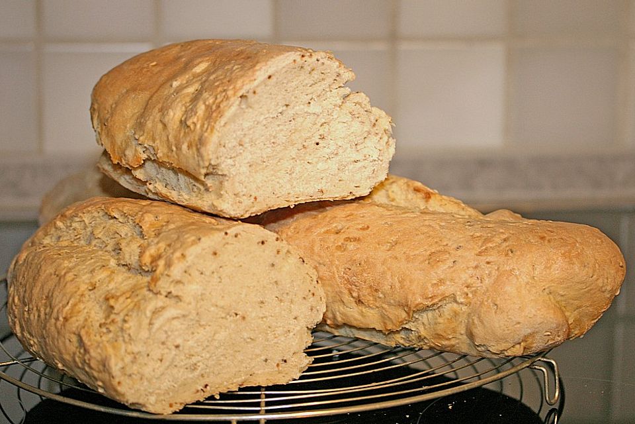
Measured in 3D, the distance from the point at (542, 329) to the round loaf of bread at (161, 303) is seven inches.
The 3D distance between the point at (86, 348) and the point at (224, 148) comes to four inches.
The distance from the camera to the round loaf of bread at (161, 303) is eighteen inches.
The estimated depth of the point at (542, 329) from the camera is nineteen inches.
